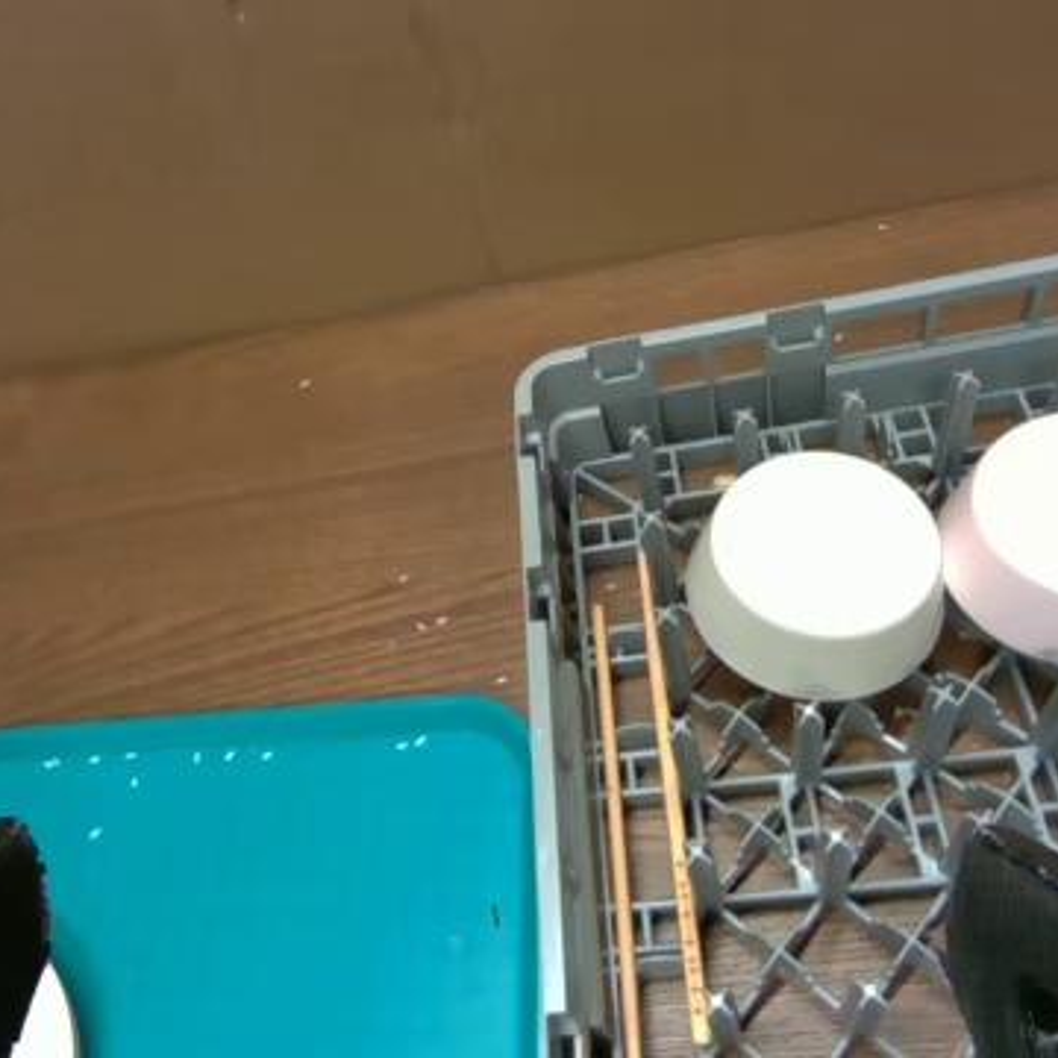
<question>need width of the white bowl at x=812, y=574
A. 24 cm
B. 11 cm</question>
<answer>B</answer>
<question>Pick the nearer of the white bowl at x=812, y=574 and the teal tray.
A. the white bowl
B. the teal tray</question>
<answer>A</answer>
